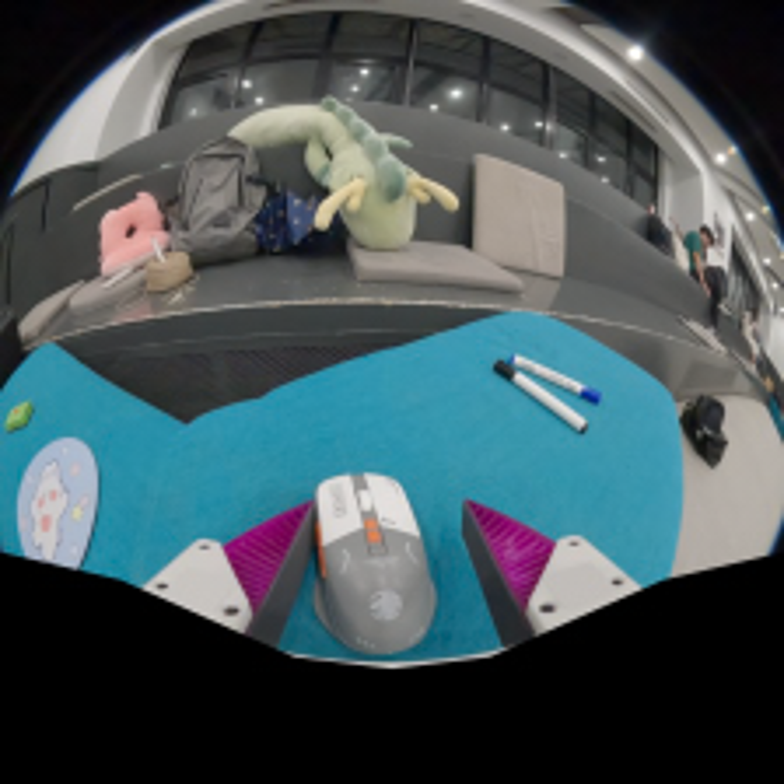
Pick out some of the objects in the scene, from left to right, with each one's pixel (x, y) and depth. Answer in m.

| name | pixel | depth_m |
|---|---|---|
| brown pouch | [169, 271] | 0.569 |
| gray backpack | [222, 190] | 0.667 |
| dark blue patterned bag | [285, 218] | 0.777 |
| green dragon plush toy | [379, 197] | 0.671 |
| gray cushion | [418, 260] | 0.759 |
| white marker pen | [502, 369] | 0.373 |
| gray cushion | [519, 222] | 0.993 |
| white marker pen | [544, 372] | 0.385 |

